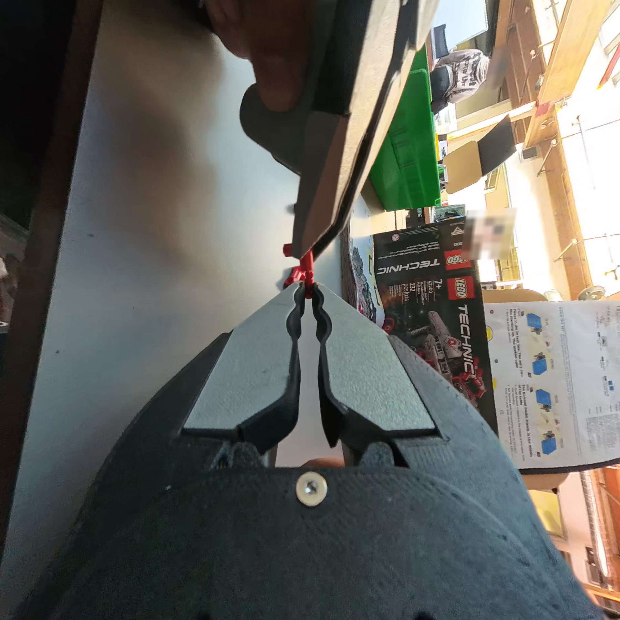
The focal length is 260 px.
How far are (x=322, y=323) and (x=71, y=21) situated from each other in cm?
14.2

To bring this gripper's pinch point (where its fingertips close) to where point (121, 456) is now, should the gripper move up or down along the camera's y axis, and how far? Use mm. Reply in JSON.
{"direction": "down", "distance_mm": 47}

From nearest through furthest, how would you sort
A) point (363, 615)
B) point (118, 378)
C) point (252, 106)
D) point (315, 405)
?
point (363, 615)
point (118, 378)
point (252, 106)
point (315, 405)

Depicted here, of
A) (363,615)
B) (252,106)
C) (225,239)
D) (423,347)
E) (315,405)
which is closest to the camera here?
(363,615)

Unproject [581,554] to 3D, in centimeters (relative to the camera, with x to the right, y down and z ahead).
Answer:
(437.1, 394.0, 418.5)

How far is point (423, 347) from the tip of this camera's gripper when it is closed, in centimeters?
26.7

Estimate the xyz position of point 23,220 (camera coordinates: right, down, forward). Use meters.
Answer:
(-0.315, -0.099, 0.286)

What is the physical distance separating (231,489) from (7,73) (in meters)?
0.13

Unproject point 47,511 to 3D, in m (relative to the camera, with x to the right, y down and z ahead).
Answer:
(-0.075, 0.058, 0.074)

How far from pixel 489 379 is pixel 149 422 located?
0.37 m

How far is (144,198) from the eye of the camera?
0.11 meters

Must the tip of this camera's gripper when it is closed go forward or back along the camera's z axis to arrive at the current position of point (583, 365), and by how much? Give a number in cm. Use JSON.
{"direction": "forward", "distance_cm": 31.1}

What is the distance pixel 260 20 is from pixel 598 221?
24.723 feet

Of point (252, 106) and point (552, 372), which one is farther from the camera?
point (552, 372)

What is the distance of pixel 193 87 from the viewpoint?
134 mm

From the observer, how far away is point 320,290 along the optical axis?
12.4cm

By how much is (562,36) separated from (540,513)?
8.14 m

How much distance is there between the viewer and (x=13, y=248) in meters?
0.26

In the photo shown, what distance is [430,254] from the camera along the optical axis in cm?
37.6

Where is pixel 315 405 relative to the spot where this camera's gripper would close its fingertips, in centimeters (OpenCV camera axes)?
(0.5, 9.3, 6.1)

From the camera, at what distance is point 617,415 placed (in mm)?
467

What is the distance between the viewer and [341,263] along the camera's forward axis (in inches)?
11.70

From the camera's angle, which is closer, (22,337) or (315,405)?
(22,337)

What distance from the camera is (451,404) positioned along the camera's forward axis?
7.1cm

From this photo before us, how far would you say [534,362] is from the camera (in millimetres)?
454

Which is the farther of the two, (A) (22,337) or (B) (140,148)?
(B) (140,148)

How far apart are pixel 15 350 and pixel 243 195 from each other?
126 mm
